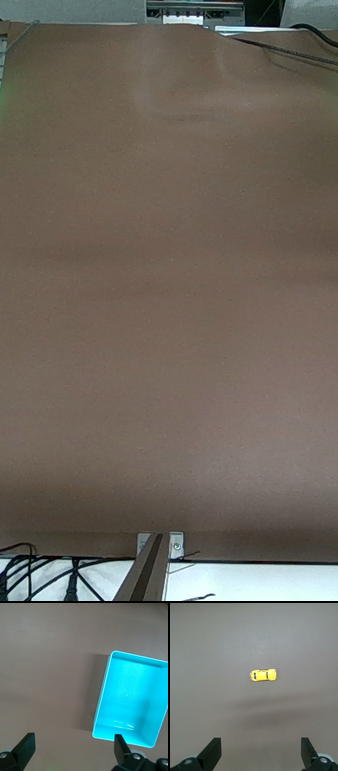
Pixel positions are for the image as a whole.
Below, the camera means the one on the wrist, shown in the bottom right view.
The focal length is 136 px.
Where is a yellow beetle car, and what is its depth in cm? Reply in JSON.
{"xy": [262, 675], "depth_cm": 55.4}
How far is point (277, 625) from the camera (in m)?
0.547
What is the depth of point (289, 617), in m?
0.543
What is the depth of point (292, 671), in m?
0.579
